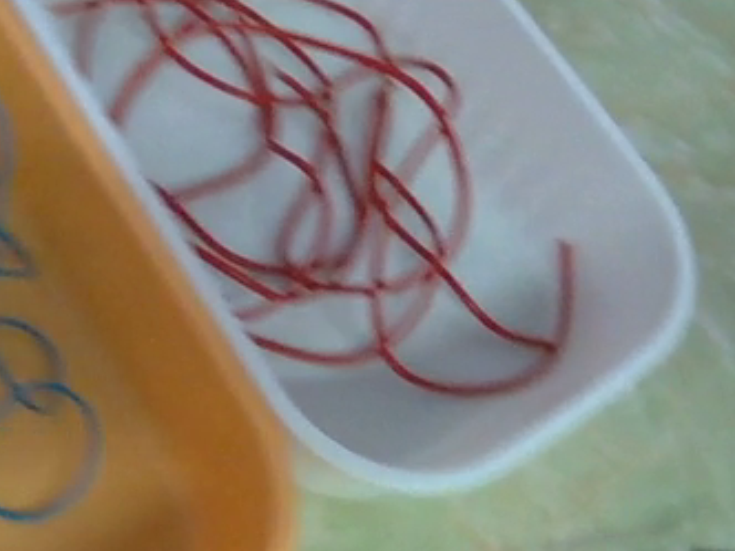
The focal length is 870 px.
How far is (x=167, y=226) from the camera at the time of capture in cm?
23.2

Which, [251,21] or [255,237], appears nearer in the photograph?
[255,237]

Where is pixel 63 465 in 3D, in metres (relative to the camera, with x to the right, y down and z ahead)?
(-0.091, 0.057, 0.253)

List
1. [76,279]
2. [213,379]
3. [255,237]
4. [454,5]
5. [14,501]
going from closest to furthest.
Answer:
[213,379]
[14,501]
[76,279]
[255,237]
[454,5]

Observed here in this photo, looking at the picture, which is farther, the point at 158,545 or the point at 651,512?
the point at 651,512

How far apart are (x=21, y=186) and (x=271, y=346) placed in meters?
0.097

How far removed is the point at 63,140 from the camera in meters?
0.242

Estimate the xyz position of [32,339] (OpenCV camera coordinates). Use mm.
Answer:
(-105, 20, 267)

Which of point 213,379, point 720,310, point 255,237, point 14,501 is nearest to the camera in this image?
point 213,379

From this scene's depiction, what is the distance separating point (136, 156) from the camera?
0.309 m

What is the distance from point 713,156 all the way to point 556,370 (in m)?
0.165

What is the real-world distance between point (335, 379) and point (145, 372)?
0.226ft

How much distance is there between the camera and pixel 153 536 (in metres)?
0.253

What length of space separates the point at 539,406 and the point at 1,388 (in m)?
0.169

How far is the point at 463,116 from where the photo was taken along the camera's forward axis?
1.155 feet

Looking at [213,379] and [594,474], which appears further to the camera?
[594,474]

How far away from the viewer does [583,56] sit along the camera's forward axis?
42.0cm

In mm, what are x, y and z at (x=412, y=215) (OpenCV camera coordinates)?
(17, -23, 338)

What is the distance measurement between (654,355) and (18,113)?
0.206 m

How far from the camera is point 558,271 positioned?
0.339m

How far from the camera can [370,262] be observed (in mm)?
322

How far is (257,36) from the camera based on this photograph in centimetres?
35.2

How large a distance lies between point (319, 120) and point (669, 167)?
0.552 ft
